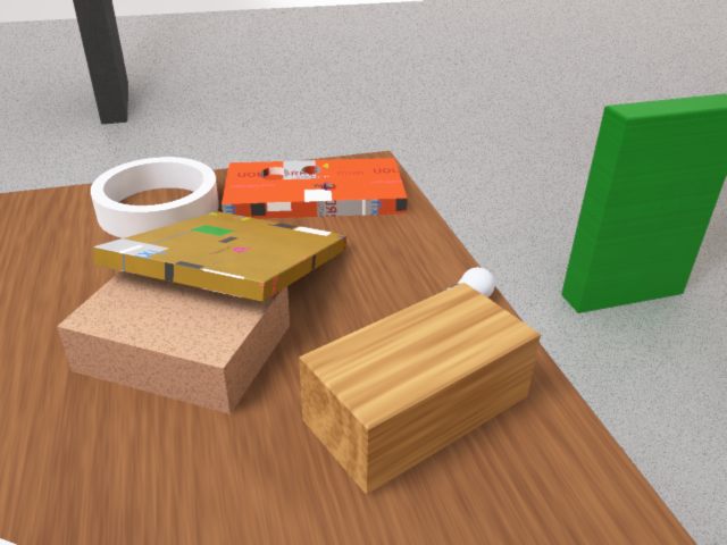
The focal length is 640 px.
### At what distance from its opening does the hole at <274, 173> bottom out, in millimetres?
7

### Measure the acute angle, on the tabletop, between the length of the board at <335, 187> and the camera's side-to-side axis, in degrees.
5

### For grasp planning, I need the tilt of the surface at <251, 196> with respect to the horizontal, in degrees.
1

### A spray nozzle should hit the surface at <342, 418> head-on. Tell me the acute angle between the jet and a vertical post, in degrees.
90

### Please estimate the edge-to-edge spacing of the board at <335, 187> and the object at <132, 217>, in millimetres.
6

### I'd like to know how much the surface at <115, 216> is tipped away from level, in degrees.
89

